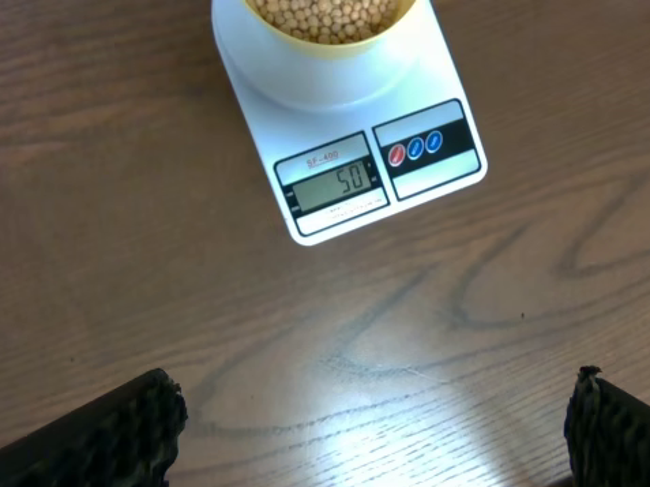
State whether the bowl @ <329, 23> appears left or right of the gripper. left
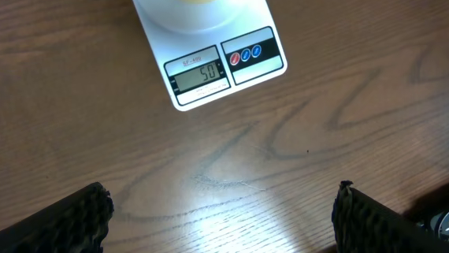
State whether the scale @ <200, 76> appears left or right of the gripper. left
